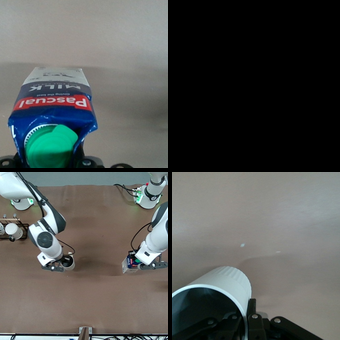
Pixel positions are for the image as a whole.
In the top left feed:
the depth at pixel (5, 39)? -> approximately 0.389 metres
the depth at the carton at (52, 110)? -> approximately 0.125 metres
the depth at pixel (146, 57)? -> approximately 0.437 metres
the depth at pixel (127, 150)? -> approximately 0.482 metres
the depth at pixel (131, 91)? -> approximately 0.449 metres
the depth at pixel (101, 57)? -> approximately 0.424 metres
